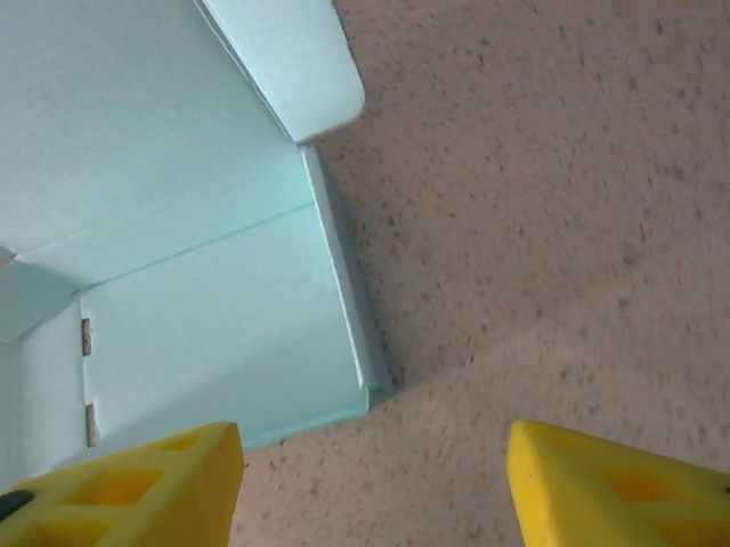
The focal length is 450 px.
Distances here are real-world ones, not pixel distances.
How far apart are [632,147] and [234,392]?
0.676 feet

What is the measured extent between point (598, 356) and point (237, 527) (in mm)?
162

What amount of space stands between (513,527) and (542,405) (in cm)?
4.5

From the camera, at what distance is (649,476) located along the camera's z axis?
7.0 cm

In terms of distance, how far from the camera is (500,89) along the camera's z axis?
21.5 cm

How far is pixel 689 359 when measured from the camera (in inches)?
6.44

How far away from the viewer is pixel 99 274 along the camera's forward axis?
230mm

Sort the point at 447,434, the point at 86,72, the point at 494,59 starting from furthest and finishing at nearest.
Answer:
the point at 494,59
the point at 447,434
the point at 86,72

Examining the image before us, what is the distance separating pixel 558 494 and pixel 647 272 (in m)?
0.138

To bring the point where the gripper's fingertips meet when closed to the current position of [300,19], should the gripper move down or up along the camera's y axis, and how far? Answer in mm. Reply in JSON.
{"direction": "up", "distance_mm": 106}

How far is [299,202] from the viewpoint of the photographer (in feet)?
0.714

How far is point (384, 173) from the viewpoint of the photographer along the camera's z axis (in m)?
0.216

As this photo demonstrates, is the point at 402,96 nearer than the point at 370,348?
No

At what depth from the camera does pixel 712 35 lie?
0.197 metres

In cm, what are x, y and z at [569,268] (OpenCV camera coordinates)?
(8.4, -0.4, 18.3)

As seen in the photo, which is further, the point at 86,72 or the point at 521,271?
the point at 521,271

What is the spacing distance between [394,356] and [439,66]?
148 mm

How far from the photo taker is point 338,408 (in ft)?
0.620

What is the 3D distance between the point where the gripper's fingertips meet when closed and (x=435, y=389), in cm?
9.4

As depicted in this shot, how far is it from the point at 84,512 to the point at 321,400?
0.135m

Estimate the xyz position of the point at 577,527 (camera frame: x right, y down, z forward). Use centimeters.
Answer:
(3.1, 3.6, 6.4)

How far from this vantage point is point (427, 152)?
21.4cm

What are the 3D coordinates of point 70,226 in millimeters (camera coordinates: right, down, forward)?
(-129, -23, 193)

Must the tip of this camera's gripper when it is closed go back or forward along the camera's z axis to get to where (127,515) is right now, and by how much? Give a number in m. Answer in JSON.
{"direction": "back", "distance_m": 0.034}

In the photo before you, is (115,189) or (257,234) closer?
(115,189)

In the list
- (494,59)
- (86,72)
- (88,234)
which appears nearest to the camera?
(86,72)

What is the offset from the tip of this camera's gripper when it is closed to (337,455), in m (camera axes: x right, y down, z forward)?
(-0.014, 0.039, 0.091)
